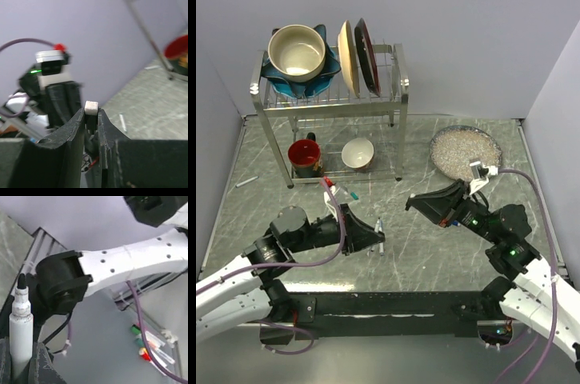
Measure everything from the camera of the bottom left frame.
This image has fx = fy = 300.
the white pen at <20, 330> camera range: 10.9 centimetres
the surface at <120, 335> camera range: 77.0 centimetres
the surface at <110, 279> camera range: 48.6 centimetres
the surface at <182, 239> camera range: 52.7 centimetres
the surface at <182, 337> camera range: 108.1 centimetres
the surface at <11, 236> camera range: 65.7 centimetres
